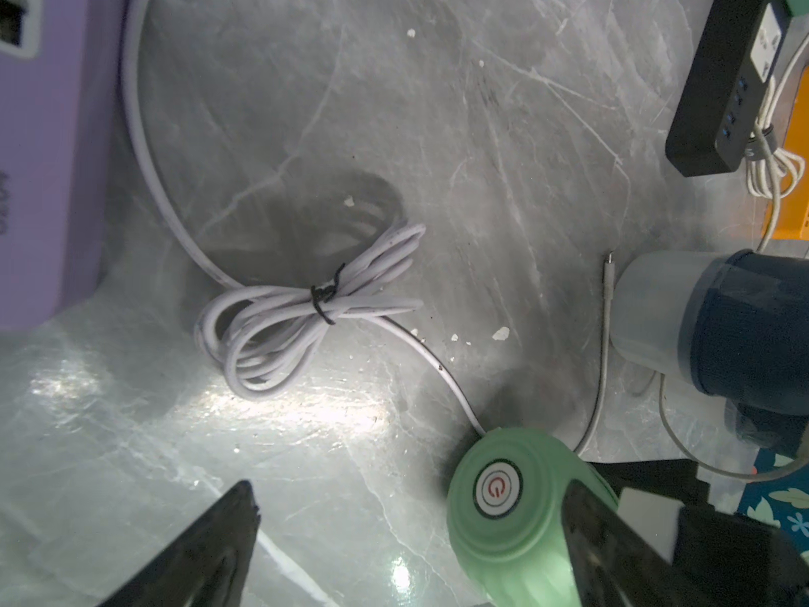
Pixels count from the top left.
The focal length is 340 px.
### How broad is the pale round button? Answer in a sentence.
The breadth of the pale round button is about 24mm.

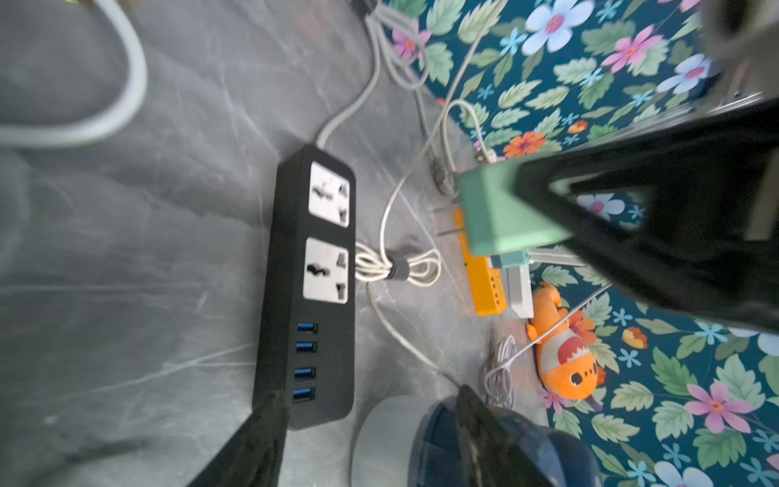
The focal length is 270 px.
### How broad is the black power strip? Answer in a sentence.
The breadth of the black power strip is about 55mm.

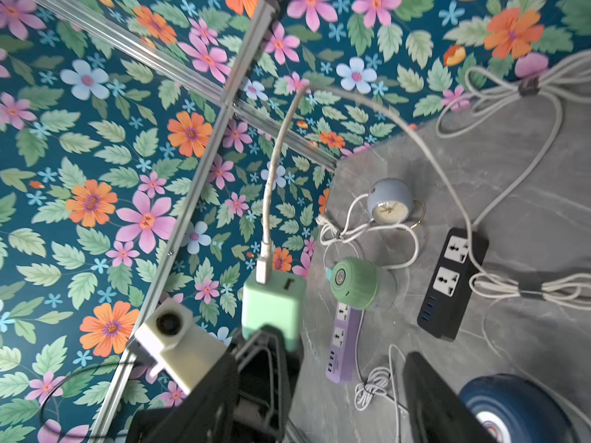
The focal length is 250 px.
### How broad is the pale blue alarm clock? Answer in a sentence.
The breadth of the pale blue alarm clock is about 82mm.

